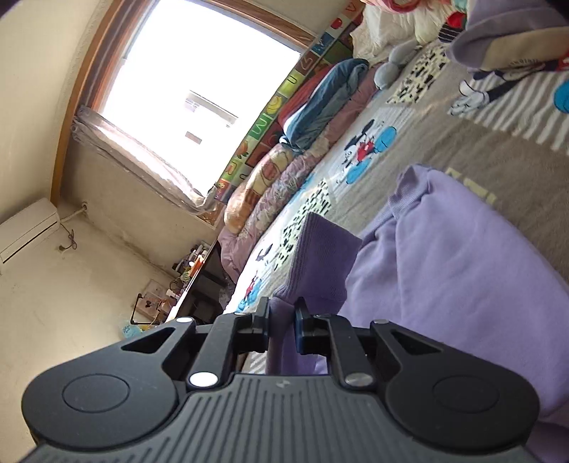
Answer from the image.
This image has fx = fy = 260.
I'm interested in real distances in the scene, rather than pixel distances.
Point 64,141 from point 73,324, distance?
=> 155.1 centimeters
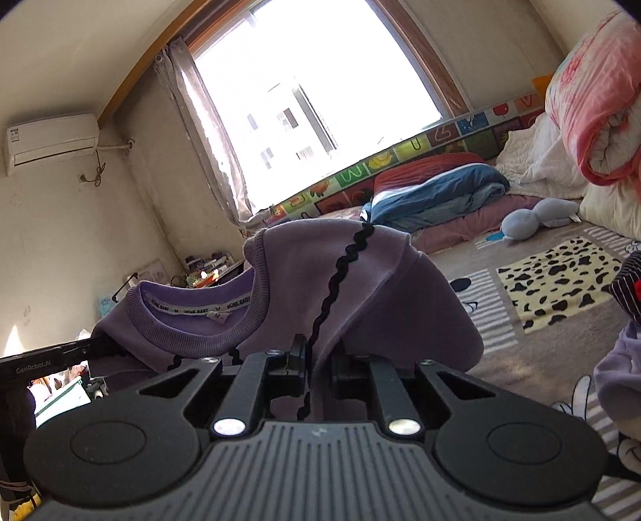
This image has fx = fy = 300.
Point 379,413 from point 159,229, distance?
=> 252.9 centimeters
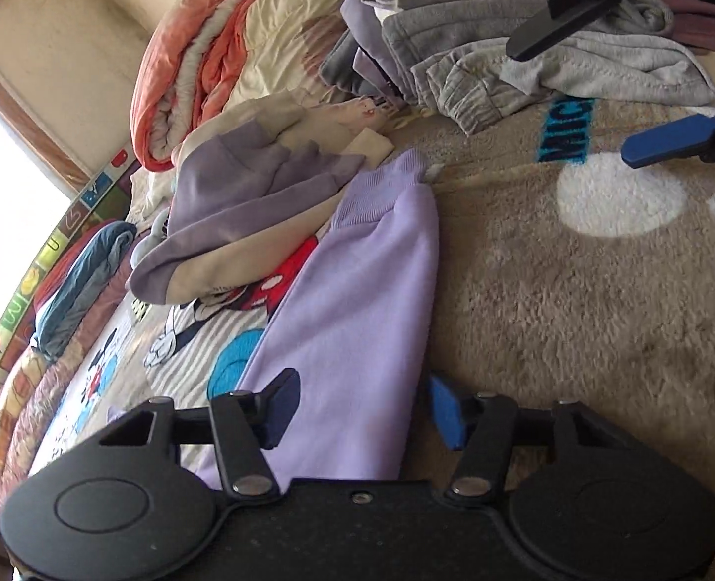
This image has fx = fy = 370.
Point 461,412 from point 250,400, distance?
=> 6.0 centimeters
